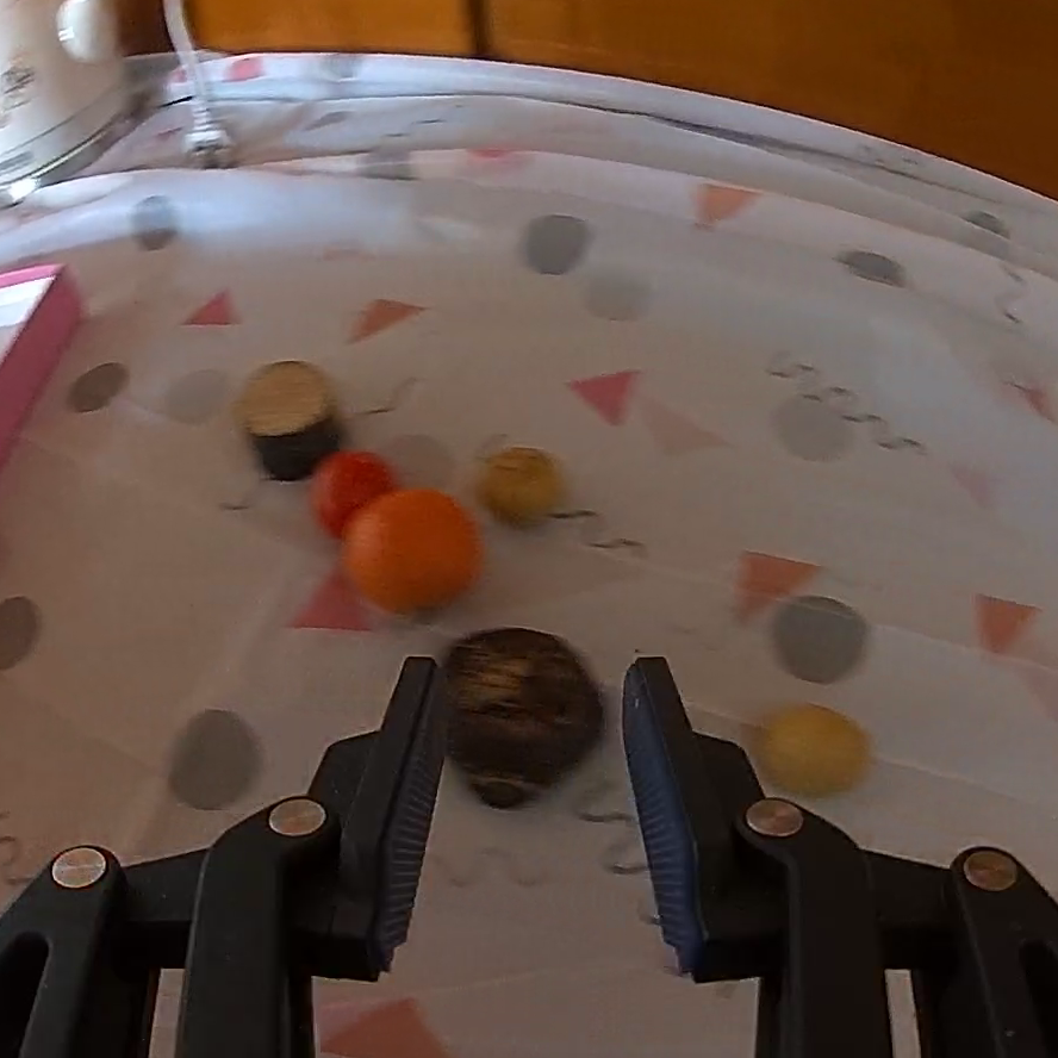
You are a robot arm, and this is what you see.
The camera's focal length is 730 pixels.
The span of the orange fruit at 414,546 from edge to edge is 4 centimetres.
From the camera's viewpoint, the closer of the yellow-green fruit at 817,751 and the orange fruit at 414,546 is the yellow-green fruit.
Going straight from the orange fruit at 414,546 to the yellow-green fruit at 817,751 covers 12 centimetres.
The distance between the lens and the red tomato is 23 centimetres.
